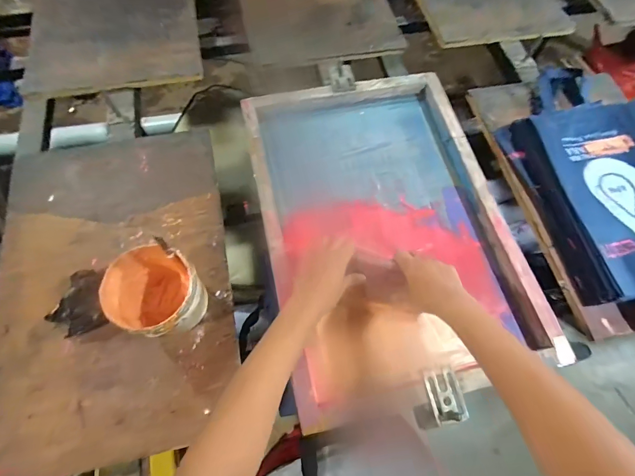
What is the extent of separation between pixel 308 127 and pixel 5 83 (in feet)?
4.866

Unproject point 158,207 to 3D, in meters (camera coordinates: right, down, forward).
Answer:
(-0.318, -0.060, 0.663)

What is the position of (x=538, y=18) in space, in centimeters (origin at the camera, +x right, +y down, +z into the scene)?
(63.7, -63.4, 95.7)

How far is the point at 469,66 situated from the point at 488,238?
6.079 feet

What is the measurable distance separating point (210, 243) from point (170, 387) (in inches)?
9.94

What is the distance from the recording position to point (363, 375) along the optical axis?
0.559m

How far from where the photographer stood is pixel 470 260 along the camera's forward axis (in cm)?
63.3

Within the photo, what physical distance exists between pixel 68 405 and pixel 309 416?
0.378 metres

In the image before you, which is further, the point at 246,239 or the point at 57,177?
the point at 246,239

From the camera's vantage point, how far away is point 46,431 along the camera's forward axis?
19.89 inches

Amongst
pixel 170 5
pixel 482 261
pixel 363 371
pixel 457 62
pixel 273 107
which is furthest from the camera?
pixel 457 62

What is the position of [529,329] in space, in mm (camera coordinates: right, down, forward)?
(367, 159, 575)

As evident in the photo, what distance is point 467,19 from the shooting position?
1.010 meters

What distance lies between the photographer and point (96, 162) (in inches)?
26.86

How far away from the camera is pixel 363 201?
675 mm

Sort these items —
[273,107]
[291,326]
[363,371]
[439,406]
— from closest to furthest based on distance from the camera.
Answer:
[291,326] < [439,406] < [363,371] < [273,107]

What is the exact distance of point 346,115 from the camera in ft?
2.529

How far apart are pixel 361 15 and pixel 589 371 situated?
1.568 metres

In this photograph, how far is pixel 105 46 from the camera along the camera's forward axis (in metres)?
0.855

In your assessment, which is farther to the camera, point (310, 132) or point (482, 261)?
point (310, 132)

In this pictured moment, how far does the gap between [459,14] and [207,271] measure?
1053mm

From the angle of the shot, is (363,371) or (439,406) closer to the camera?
(439,406)

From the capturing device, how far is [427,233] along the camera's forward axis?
0.658 meters
